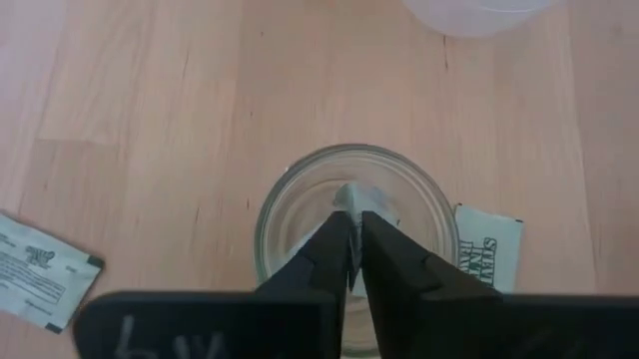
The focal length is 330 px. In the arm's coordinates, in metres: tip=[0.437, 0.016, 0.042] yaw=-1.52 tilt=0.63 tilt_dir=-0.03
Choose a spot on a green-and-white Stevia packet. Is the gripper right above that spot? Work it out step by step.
Green-and-white Stevia packet: pixel (350, 203)
Where the gripper would land: (335, 242)
Error right in the picture ≈ 0.001 m
Error up in the picture ≈ 0.011 m
Picture right, in the arm's axes = (cos(yaw), sin(yaw)) = (cos(-1.52), sin(-1.52)) = (0.051, -0.999)
Picture up, in the arm's axes = (-sin(yaw), cos(yaw)) = (0.999, 0.051)
Move = error right × picture right + error up × picture up = 0.001 × (0.051, -0.999) + 0.011 × (0.999, 0.051) = (0.011, 0.000) m
New position = tip + move = (0.437, 0.016) + (0.011, 0.000) = (0.448, 0.016) m
Distance to move = √(0.011² + 0.000²) = 0.011 m
Lined up (within 0.02 m)? 0.011 < 0.02, so yes
